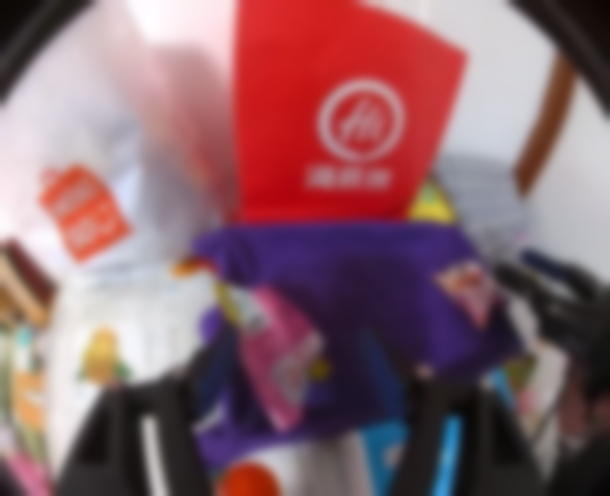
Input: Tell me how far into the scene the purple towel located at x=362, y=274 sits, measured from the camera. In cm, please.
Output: 26.0 cm
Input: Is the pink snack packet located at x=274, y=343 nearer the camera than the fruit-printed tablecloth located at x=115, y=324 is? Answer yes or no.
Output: yes
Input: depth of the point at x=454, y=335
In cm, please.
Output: 21.9 cm
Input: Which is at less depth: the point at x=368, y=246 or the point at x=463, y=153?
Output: the point at x=368, y=246
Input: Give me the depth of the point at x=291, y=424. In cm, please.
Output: 11.4 cm
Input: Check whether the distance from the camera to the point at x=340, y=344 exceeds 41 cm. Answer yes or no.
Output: no
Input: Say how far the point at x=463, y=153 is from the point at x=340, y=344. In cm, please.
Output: 43.8 cm
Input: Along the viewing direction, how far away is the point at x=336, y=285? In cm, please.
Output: 24.9 cm
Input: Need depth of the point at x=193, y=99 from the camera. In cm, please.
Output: 20.5 cm
